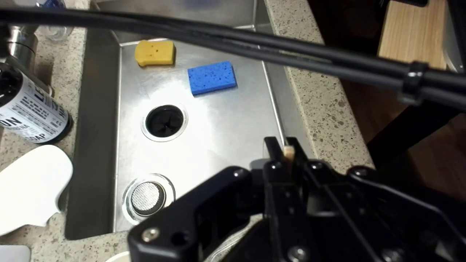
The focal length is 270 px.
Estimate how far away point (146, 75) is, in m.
0.695
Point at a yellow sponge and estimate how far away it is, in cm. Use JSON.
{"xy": [154, 53], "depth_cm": 69.8}
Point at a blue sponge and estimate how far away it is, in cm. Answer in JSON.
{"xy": [211, 76], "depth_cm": 66.7}
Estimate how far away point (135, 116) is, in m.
0.644
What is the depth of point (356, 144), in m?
0.433
